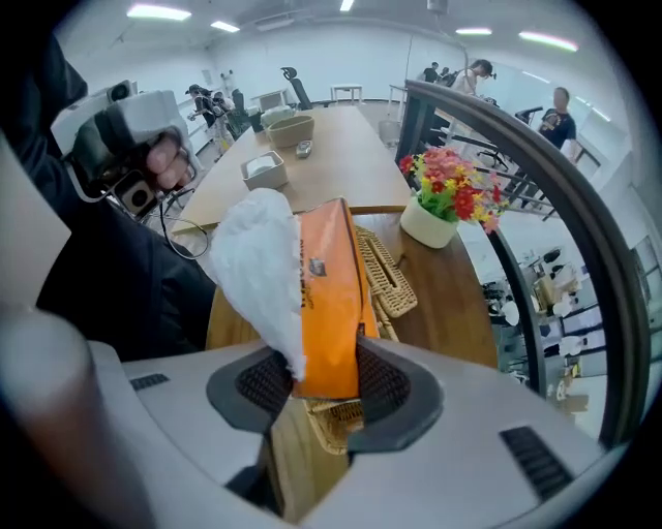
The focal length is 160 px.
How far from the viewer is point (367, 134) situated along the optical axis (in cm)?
62.0

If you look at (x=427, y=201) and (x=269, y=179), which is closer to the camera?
(x=427, y=201)

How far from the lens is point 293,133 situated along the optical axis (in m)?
0.564

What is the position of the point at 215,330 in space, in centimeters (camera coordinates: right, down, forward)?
(-24.7, 15.0, 28.0)

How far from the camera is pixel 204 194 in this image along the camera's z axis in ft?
1.654

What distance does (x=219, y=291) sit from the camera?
1.058 feet

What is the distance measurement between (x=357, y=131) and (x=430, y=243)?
696mm

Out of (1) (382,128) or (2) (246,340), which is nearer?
(2) (246,340)

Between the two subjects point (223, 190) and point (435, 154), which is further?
point (223, 190)

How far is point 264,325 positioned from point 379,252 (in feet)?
0.842

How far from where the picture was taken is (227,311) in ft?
0.981

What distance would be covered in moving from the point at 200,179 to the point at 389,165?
370.2 cm

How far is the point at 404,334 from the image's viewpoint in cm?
25.7

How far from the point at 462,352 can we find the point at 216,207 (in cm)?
78.2

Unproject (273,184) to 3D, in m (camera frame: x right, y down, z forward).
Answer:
(-0.175, -0.242, 0.446)

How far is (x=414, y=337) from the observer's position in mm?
252

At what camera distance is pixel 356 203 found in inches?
15.80
